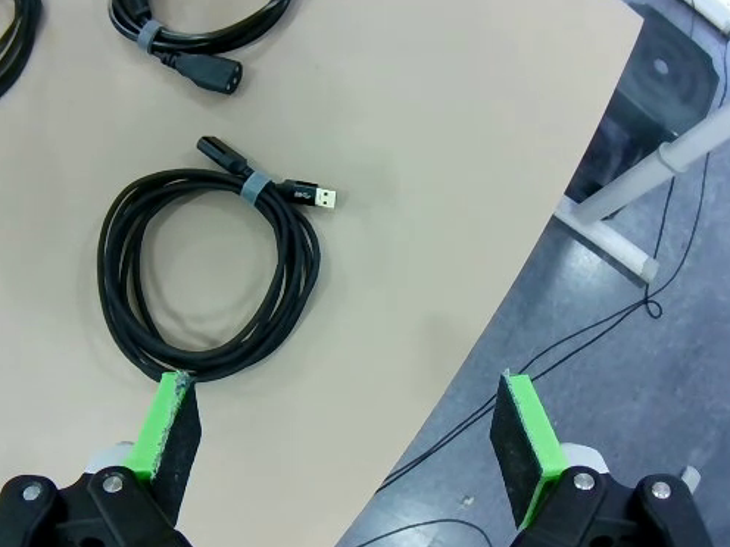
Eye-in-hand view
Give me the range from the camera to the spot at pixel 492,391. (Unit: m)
1.21
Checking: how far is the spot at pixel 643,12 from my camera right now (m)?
0.90
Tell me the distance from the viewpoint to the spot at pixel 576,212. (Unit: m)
1.20
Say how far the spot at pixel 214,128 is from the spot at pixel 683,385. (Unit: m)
1.35
